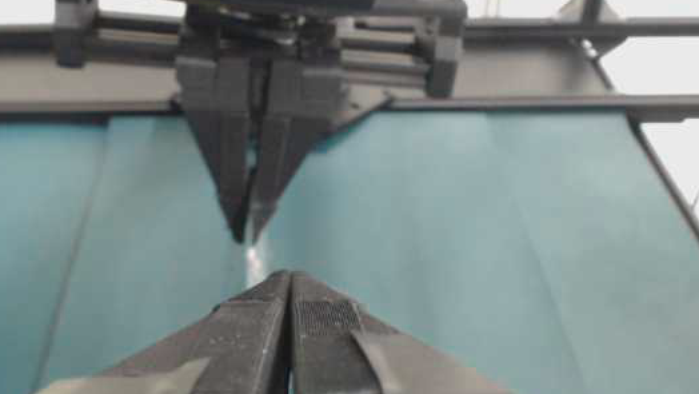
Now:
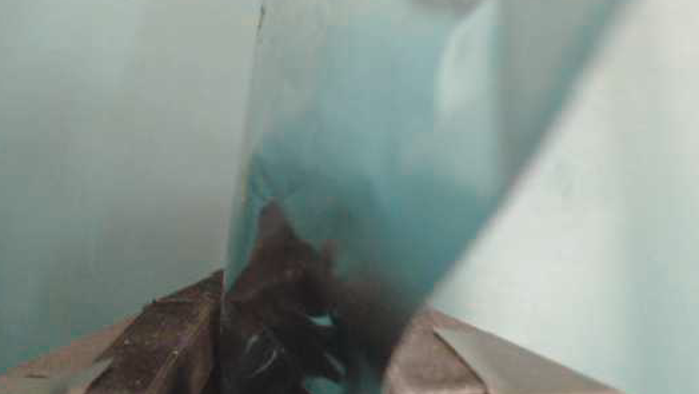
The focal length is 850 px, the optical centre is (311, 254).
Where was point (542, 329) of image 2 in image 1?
out of view
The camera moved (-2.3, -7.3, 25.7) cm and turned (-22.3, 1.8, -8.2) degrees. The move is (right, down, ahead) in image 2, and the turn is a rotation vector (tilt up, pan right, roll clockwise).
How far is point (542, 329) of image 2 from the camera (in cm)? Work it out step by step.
In image 1: out of view, so can't triangulate
Estimated depth ~ 17.6 cm
